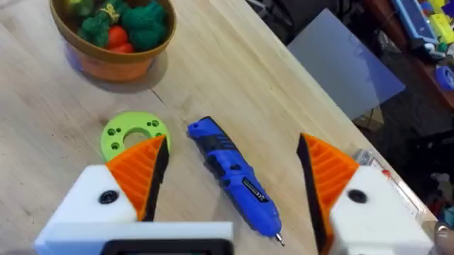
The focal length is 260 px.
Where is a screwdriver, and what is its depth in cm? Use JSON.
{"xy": [234, 173], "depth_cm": 37.3}
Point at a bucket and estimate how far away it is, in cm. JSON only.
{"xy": [113, 60], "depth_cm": 30.0}
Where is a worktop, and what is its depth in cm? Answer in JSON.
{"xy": [42, 142], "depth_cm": 31.3}
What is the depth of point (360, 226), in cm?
10.2
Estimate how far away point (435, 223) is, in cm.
57.6
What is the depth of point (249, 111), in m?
0.473
